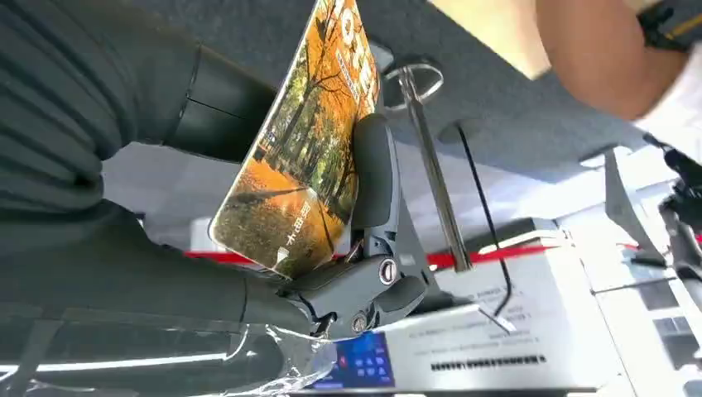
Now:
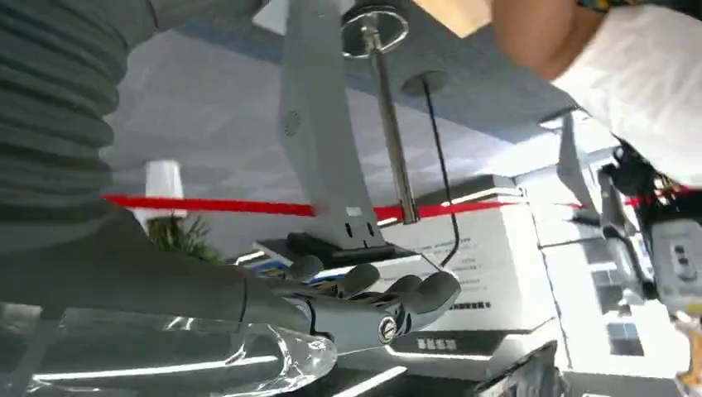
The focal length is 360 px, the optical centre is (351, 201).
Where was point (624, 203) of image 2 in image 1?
[695, 239]
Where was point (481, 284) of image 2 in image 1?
[532, 336]
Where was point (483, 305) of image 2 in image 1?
[537, 359]
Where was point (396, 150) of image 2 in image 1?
[442, 195]
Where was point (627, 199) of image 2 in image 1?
[696, 236]
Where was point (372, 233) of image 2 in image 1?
[428, 282]
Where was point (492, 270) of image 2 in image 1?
[542, 319]
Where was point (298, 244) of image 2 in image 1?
hidden
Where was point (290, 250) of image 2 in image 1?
hidden
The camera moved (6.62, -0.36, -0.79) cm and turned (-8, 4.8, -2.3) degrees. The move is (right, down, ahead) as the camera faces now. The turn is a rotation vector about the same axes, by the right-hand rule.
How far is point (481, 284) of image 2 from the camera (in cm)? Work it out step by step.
In image 1: (532, 336)
Lens distortion: small
With the camera's turn undone = (532, 336) rotated by (8, -4.8, 2.3) degrees = (485, 283)
Disparity in x = 485 - 481 = 4 px, too small to triangulate
Depth by eye ≈ 513.4 cm
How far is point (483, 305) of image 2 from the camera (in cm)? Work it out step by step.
In image 1: (537, 359)
Lens distortion: small
With the camera's turn undone = (537, 359) rotated by (8, -4.8, 2.3) degrees = (487, 304)
Disparity in x = 487 - 483 = 4 px, too small to triangulate
Depth by eye ≈ 508.8 cm
